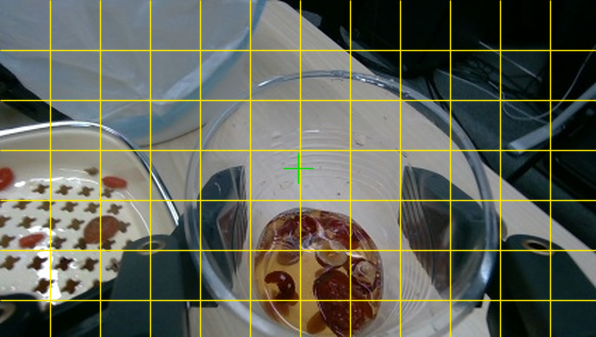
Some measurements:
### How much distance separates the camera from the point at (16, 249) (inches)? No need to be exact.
6

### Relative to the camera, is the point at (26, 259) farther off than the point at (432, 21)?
Nope.

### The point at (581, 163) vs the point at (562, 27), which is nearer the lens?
point at (581, 163)

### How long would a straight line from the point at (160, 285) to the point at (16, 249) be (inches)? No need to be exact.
6

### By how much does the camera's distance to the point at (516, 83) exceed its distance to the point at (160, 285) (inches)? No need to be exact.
73

